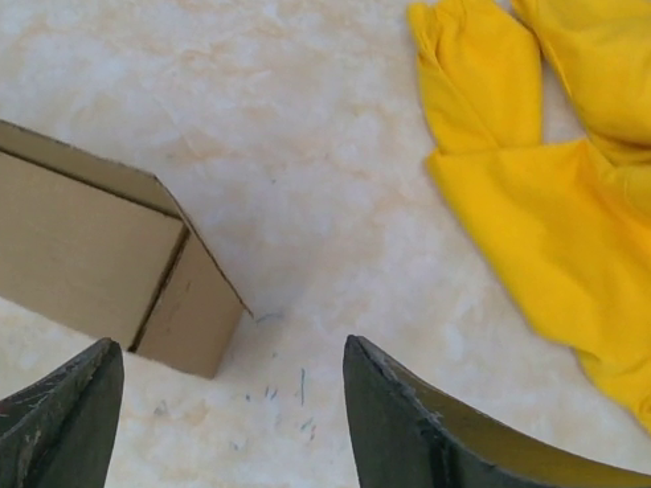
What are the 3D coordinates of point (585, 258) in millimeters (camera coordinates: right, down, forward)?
(173, 10, 411)

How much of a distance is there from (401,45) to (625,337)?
0.918 ft

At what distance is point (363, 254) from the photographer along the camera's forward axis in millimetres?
433

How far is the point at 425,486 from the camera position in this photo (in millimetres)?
86

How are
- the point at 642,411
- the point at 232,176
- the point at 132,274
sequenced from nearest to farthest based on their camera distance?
the point at 132,274 → the point at 642,411 → the point at 232,176

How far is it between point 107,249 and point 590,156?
349 millimetres

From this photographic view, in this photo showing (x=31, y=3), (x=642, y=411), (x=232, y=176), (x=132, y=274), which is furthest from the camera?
(x=31, y=3)

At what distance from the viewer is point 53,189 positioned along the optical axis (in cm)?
24.0

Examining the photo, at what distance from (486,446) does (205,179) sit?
39.2cm

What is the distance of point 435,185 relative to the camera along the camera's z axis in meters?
0.454

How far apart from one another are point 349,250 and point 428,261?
0.057 metres

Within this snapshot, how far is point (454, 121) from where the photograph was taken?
44.7 centimetres

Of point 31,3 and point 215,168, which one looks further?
point 31,3

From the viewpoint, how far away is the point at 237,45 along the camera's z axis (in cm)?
49.1

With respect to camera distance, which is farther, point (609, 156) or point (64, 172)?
point (609, 156)

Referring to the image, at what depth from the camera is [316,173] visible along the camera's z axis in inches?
17.85

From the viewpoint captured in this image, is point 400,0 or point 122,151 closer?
point 122,151

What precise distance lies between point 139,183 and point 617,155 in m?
0.379

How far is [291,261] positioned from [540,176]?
188 millimetres

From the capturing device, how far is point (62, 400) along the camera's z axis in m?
0.094

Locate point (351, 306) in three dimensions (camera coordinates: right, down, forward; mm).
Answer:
(17, 45, 420)

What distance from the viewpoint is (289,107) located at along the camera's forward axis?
18.60 inches

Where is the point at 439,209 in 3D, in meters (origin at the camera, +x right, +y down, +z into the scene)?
(0.084, -0.025, 0.447)
